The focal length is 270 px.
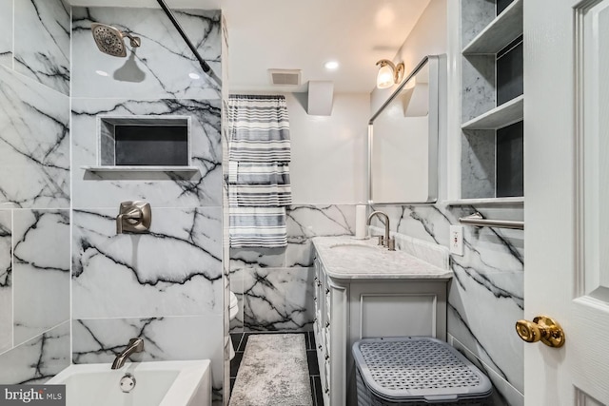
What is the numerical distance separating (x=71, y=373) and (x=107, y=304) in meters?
0.32

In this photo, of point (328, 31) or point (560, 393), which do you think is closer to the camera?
point (560, 393)

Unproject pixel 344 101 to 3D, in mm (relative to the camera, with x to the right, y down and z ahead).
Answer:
(399, -1004, 2625)

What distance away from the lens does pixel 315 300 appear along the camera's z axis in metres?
2.27

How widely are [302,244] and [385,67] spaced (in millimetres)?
1648

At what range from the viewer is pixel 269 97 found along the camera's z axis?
2.54 meters

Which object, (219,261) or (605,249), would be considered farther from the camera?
(219,261)

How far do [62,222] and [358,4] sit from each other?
1.86 metres

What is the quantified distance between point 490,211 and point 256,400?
65.8 inches

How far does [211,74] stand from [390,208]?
1556mm

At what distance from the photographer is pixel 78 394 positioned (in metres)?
1.25

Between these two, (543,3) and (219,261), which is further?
(219,261)

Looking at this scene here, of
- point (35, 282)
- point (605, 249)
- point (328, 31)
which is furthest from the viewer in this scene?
point (328, 31)

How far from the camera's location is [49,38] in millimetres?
1196

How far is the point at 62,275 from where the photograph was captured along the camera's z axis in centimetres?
128

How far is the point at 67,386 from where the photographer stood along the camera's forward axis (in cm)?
122

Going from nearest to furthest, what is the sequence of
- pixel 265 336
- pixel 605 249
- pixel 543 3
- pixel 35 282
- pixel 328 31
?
pixel 605 249, pixel 543 3, pixel 35 282, pixel 328 31, pixel 265 336

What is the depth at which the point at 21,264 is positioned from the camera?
1069 millimetres

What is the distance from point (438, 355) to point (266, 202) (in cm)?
176

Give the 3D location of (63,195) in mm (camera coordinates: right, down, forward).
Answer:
(-1161, -37, 1281)

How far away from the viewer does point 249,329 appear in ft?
8.30

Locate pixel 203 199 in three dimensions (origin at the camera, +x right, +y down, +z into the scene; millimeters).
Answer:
(-520, -20, 1367)

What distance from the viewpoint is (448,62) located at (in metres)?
1.22
